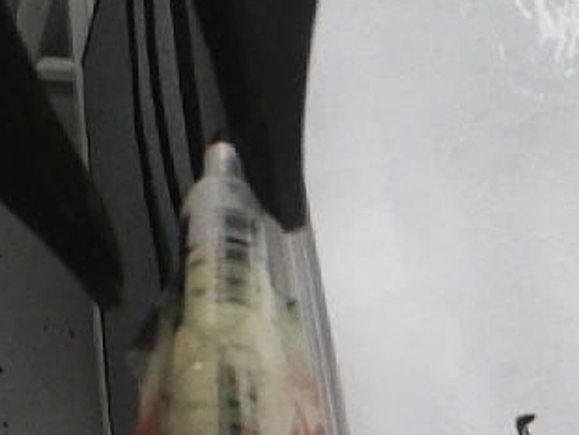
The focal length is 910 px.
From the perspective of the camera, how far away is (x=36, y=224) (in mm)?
132

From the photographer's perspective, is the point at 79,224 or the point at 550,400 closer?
the point at 79,224

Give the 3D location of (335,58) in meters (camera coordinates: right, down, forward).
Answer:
(0.016, -0.057, 0.336)

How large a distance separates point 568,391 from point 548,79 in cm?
9.7

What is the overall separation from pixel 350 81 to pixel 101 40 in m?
0.393

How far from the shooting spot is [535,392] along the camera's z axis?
0.274m

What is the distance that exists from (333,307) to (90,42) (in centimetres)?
47.8

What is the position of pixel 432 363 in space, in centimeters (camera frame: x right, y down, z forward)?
(4.5, 4.6, 29.1)

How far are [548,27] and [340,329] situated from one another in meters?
0.117

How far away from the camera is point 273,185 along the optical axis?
144 millimetres

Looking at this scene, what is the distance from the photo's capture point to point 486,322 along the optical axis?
286 millimetres

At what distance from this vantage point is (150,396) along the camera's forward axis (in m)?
0.124

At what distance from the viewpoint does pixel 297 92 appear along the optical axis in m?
0.133

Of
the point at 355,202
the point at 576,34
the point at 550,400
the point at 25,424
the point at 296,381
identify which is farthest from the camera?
the point at 25,424

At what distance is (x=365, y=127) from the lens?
0.323 meters

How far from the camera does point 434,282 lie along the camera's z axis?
0.297m

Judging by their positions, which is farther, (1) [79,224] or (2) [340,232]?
(2) [340,232]

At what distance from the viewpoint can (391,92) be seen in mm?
322

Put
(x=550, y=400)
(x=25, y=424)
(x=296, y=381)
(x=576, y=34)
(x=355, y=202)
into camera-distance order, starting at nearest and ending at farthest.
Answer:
(x=296, y=381), (x=550, y=400), (x=576, y=34), (x=355, y=202), (x=25, y=424)

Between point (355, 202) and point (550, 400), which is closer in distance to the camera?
point (550, 400)

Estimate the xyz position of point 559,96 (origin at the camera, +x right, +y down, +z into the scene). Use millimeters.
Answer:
(83, -37, 292)

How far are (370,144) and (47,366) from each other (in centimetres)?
86.9
